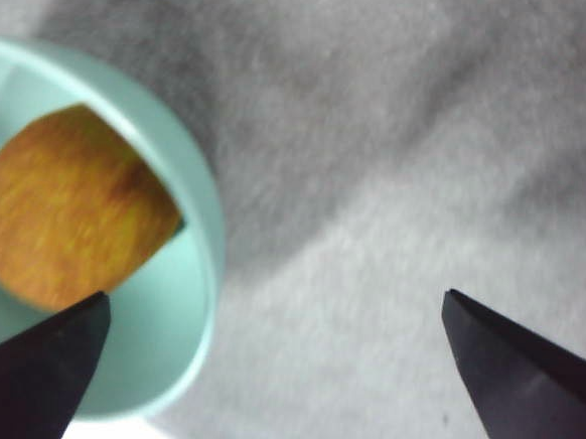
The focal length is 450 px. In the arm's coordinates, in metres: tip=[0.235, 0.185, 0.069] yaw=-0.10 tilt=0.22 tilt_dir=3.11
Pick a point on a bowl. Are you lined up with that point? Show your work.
Bowl: at (7, 82)
Where the gripper would land: (306, 229)
Offset right in the picture ≈ -0.099 m
Offset up in the picture ≈ 0.050 m
Picture right, in the arm's axes = (cos(yaw), sin(yaw)) = (cos(-0.10), sin(-0.10)) = (0.995, -0.100)
Picture up, in the arm's axes = (-sin(yaw), cos(yaw)) = (0.100, 0.995)
Move = offset right * picture right + offset up * picture up = -0.099 * (0.995, -0.100) + 0.050 * (0.100, 0.995) = (-0.094, 0.060) m
New position = tip + move = (0.235, 0.185) + (-0.094, 0.060) = (0.141, 0.245) m
Length of the move = sqrt((-0.094)^2 + 0.060^2) = 0.112 m
Lined up (within 0.02 m)? 0.112 >= 0.02, so no
